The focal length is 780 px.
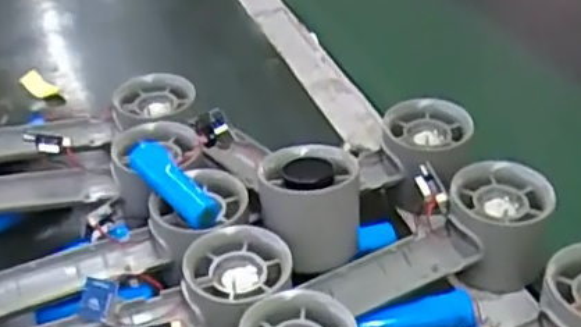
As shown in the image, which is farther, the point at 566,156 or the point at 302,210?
the point at 566,156

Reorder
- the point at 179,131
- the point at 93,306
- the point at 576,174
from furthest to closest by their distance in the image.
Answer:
the point at 576,174, the point at 179,131, the point at 93,306

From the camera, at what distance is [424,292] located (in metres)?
0.438

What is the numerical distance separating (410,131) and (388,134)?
0.023 meters

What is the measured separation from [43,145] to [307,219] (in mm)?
180

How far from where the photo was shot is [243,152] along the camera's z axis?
0.549 meters

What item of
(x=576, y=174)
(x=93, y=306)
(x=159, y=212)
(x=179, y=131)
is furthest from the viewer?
(x=576, y=174)

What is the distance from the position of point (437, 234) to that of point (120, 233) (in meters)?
0.189

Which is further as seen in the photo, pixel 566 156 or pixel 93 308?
pixel 566 156

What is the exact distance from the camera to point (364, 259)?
1.482 feet

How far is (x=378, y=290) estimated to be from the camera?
446 millimetres

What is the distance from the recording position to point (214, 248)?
1.408ft

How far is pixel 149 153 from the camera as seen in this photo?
45.9 centimetres

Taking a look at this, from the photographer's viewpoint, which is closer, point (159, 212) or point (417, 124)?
point (159, 212)

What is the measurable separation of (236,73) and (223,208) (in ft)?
1.022

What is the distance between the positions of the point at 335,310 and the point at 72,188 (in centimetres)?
21.0

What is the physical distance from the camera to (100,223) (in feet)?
1.547

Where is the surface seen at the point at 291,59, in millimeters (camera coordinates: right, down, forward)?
(1, -92, 693)

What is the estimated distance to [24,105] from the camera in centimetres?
64.5

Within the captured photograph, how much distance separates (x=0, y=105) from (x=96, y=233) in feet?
0.774

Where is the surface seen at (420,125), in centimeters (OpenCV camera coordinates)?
(8.7, -2.5, 52.9)

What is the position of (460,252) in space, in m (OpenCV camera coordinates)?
(0.095, 0.050, 0.446)

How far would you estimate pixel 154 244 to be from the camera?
45.5 centimetres
